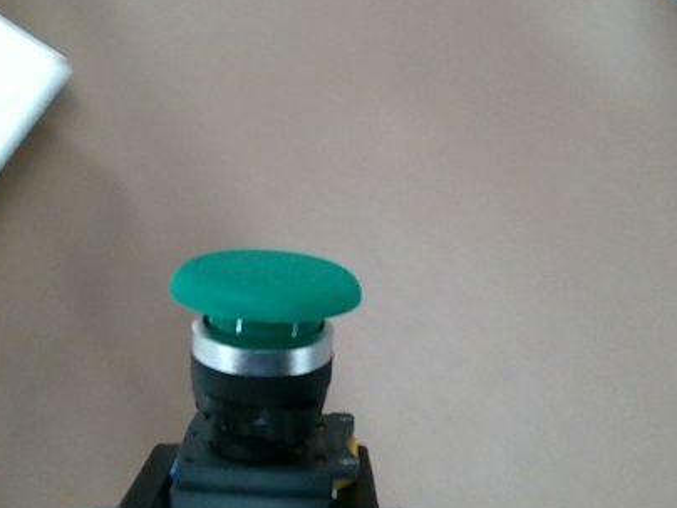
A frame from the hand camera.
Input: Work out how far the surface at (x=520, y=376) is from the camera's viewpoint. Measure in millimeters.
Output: 422
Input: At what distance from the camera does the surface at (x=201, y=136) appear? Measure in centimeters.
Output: 43.2
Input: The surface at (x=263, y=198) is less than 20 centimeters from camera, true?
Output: no
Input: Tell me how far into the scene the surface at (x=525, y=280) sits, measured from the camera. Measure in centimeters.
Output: 42.7
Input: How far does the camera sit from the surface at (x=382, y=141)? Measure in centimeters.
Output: 43.3
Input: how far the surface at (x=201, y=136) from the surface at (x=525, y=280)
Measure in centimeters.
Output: 23.4
